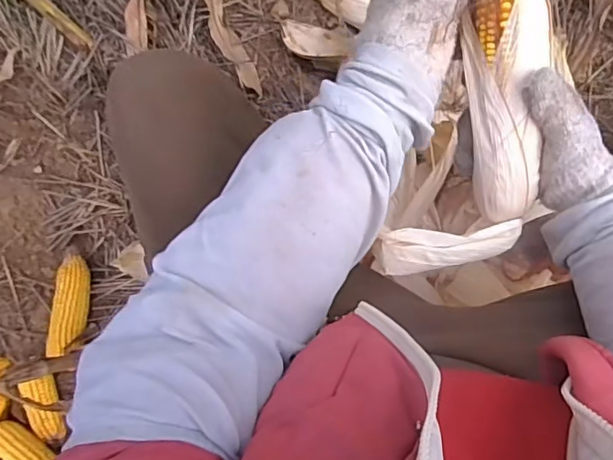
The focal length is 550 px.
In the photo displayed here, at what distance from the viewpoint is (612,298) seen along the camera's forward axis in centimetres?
38.0

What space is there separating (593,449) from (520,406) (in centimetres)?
8.2

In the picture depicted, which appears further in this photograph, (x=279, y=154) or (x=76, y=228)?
(x=76, y=228)

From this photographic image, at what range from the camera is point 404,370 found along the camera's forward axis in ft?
0.89

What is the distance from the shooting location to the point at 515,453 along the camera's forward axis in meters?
0.28

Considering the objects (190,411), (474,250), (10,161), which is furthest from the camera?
(10,161)

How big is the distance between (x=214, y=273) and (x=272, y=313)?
45mm

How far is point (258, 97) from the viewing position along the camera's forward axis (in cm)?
92.4

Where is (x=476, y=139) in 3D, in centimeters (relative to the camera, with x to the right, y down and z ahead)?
(13.7, -7.2, 42.7)

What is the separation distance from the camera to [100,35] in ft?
3.41

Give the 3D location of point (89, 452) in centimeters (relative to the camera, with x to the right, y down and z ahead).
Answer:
(-10.6, 11.0, 27.7)

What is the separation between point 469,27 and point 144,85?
0.27 meters

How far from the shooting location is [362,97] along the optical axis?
0.37 metres

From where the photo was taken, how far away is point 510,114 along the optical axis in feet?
1.30

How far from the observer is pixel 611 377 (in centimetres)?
27.4

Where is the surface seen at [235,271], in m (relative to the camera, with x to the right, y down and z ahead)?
(-0.044, 0.027, 0.353)

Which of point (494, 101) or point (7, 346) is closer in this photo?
point (494, 101)

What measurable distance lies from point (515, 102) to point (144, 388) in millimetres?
313

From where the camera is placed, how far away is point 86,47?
1.03 metres

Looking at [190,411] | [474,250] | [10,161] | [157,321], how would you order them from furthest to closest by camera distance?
1. [10,161]
2. [474,250]
3. [157,321]
4. [190,411]

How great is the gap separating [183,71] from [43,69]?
0.68 metres

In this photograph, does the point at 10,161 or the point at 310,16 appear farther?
the point at 10,161

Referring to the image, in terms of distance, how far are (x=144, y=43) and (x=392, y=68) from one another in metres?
0.69
